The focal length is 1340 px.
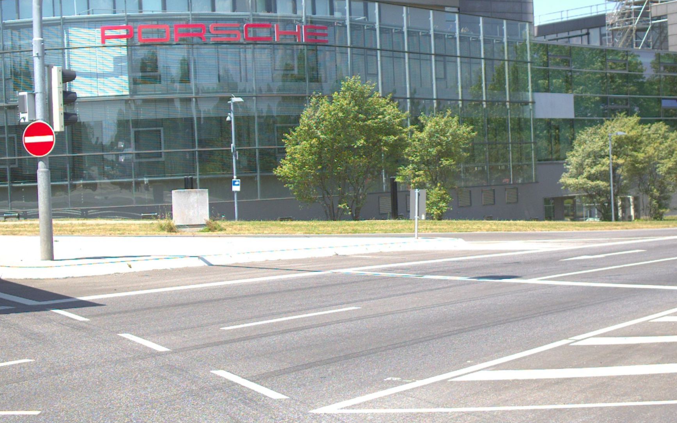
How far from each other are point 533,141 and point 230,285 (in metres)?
52.6

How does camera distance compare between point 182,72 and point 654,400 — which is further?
point 182,72

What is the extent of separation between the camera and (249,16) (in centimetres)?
5555

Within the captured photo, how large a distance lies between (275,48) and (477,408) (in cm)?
4764

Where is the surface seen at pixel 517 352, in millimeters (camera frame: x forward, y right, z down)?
(12806, 1710, 1339)

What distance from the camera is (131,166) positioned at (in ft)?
181

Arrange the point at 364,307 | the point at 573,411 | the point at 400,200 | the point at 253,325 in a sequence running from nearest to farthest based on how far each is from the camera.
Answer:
the point at 573,411, the point at 253,325, the point at 364,307, the point at 400,200

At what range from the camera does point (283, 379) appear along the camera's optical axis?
10923 mm

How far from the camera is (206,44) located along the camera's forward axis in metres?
54.7

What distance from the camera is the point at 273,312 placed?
16373 mm

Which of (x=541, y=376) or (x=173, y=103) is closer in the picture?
(x=541, y=376)

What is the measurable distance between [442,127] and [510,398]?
4588 centimetres

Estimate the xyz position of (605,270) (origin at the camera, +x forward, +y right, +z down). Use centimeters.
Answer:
(2457, 490, 107)

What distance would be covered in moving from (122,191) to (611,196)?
26.2 meters

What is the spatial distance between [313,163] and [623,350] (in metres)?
38.4

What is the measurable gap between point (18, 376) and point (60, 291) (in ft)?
26.3

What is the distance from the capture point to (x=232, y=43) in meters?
55.0

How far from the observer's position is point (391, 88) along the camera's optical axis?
5151cm

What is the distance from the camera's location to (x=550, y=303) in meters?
18.0

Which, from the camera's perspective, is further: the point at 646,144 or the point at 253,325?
the point at 646,144

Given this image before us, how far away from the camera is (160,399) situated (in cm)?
988

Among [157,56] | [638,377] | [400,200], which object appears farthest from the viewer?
[400,200]

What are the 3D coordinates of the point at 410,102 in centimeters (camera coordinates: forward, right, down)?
(5242, 281, -425)
